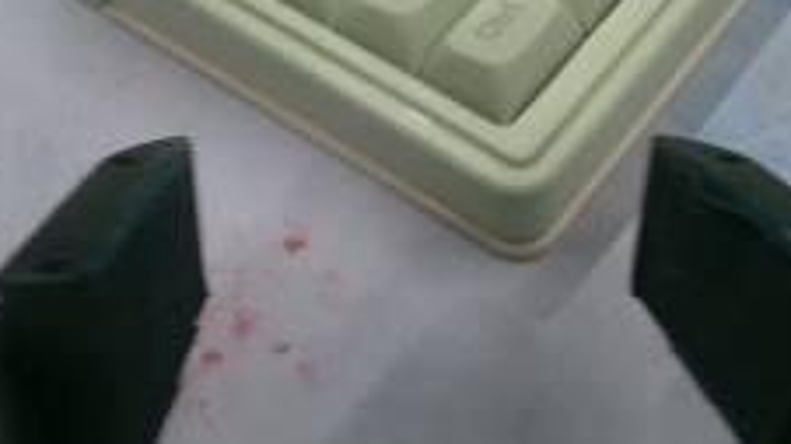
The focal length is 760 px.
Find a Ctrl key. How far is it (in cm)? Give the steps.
Pixel: (502, 50)
Edge pixels: (465, 17), (545, 86)
Span in pixels = √((545 - 465)² + (86 - 17)²) = 106 px
Real span ≈ 1.7 cm
Depth = focal length × real span / span in pixels = 760 × 1.7 / 106 = 12.2 cm
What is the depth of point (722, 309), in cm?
8.5
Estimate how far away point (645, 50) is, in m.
0.125
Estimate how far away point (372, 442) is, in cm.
12.2
